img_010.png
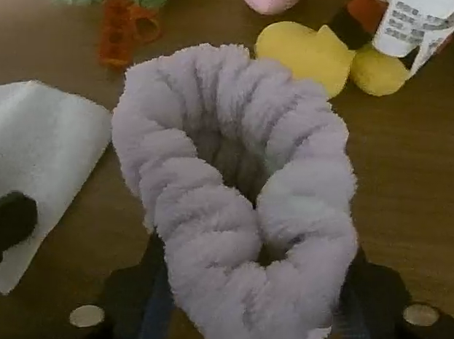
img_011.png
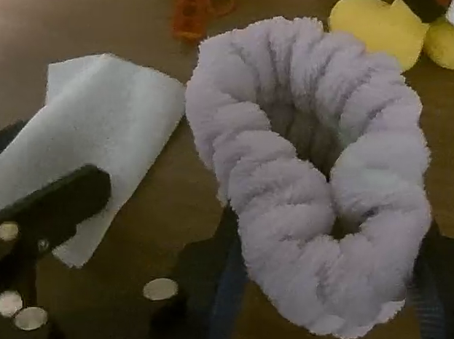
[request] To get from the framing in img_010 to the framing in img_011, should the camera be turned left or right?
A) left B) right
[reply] A)
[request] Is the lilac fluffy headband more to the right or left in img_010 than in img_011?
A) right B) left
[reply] B)
